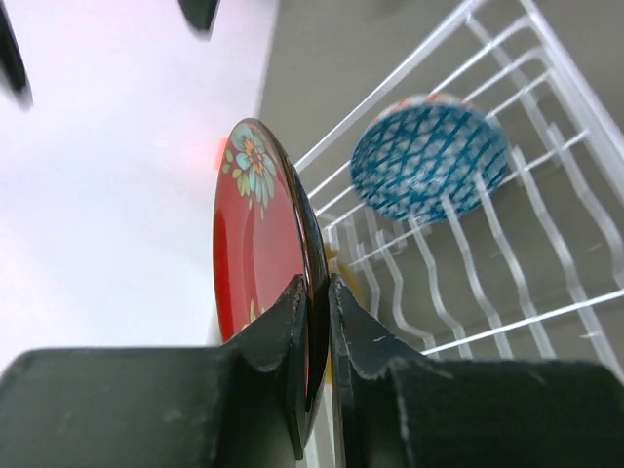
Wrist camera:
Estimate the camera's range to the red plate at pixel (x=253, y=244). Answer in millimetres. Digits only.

208

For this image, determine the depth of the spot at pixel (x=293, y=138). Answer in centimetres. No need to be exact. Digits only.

61

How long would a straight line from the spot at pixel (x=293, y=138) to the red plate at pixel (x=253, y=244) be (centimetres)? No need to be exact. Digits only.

43

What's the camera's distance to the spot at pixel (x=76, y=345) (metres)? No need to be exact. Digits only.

0.58

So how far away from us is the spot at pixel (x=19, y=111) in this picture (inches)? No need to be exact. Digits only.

21

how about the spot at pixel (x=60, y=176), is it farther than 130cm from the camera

Nope

